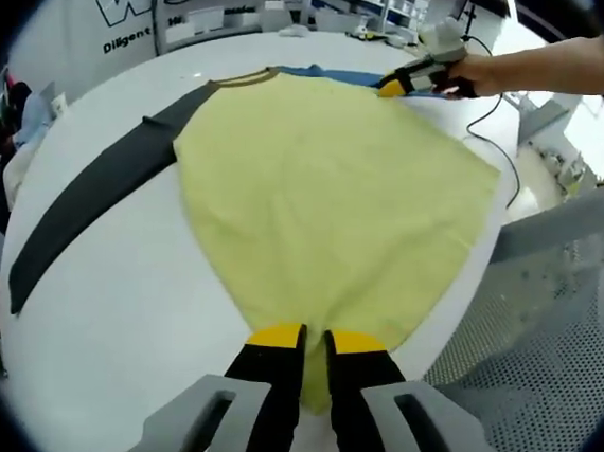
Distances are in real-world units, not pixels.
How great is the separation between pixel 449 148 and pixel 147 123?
423 millimetres

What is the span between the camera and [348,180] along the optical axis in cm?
19.2

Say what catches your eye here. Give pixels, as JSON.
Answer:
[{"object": "white round table", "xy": [107, 314]}, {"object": "black cable", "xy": [487, 140]}, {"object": "grey mesh chair", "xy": [542, 336]}]

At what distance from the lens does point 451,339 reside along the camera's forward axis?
0.119 metres

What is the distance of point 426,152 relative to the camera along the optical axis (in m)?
0.236

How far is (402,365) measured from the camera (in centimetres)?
10.9

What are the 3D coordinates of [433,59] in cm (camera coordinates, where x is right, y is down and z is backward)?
(21.0, -27.4, -24.3)

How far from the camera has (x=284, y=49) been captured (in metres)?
0.516

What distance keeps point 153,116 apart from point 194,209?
8.58 inches

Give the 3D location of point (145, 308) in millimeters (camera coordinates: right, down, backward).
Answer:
(-105, 54, -116)

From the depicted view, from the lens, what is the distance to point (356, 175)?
0.197m

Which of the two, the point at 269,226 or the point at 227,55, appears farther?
the point at 227,55

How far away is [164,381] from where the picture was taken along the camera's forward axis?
9.2 centimetres

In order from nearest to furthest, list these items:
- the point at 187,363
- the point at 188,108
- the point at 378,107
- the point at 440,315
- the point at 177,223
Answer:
the point at 187,363
the point at 440,315
the point at 177,223
the point at 188,108
the point at 378,107

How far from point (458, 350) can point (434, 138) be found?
0.904ft

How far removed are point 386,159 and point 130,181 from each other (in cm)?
26.4

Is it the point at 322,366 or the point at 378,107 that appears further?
the point at 378,107

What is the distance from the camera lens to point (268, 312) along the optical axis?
125 mm
